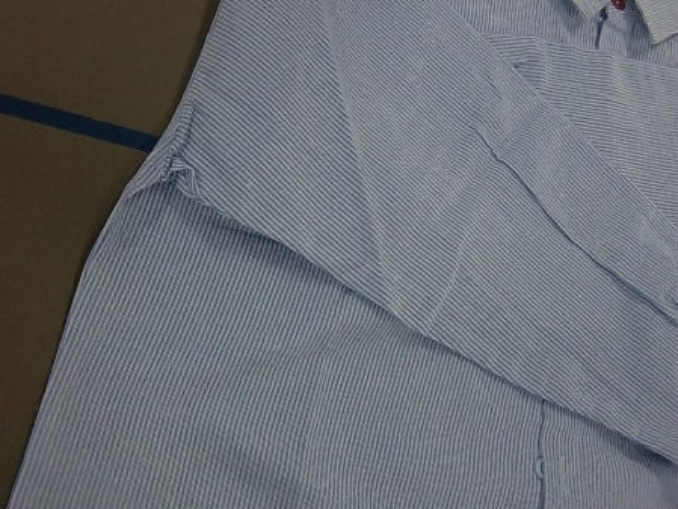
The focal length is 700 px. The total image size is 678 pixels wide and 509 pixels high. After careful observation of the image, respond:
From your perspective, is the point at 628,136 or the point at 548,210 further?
the point at 628,136

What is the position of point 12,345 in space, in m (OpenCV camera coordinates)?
(-0.153, 0.043, 0.340)

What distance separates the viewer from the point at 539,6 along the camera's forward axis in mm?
468

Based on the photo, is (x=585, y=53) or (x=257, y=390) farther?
(x=585, y=53)

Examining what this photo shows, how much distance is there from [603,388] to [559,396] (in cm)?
3.2

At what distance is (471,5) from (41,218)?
0.291 metres

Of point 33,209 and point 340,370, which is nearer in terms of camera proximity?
point 33,209

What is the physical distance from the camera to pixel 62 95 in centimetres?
36.7

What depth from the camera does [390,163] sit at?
0.407 meters

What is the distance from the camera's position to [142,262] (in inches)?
14.24

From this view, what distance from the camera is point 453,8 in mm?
446

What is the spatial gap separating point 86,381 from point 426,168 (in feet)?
0.710

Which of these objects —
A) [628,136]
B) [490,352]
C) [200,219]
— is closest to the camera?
[200,219]

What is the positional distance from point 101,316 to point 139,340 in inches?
0.85

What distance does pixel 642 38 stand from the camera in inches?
19.24

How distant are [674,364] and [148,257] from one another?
0.325 meters

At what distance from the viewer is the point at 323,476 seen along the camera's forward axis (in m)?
0.365

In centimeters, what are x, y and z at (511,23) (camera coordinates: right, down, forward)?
(11.4, -15.4, 45.8)

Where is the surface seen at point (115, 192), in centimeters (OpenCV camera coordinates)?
(-11.5, -3.2, 36.7)

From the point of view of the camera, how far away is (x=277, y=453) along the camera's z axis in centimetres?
36.0

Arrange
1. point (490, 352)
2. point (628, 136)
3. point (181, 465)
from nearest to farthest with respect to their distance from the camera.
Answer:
point (181, 465)
point (490, 352)
point (628, 136)

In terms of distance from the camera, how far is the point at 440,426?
390mm

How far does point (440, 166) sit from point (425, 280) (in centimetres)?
7.0
